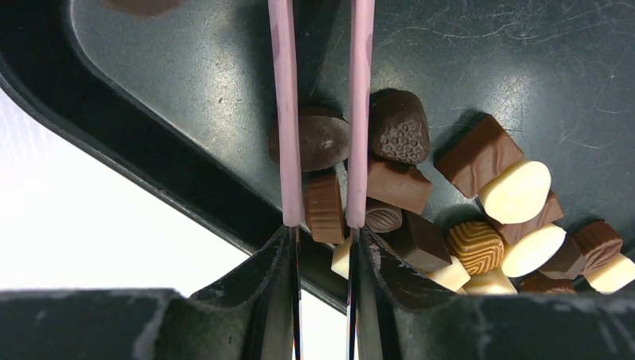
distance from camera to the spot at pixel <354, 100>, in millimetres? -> I'd say 111 millimetres.
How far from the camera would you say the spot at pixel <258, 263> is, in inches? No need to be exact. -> The camera is 4 inches from the spot at pixel <258, 263>.
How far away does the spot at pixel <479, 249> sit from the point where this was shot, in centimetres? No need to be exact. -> I'd estimate 18 centimetres.
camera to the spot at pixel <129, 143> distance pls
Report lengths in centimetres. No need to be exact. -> 13 centimetres, roughly.
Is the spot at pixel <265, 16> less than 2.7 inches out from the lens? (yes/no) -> No
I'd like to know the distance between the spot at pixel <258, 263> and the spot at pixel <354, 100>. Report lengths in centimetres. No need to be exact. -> It comes to 6 centimetres.
